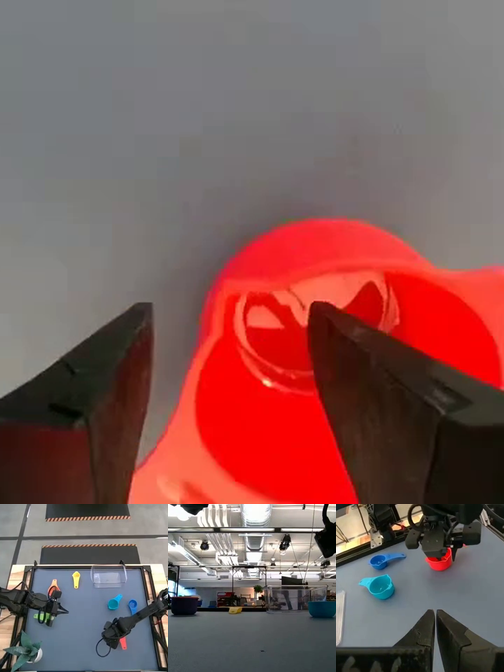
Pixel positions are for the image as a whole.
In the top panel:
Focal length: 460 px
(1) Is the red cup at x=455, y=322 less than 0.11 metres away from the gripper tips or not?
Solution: Yes.
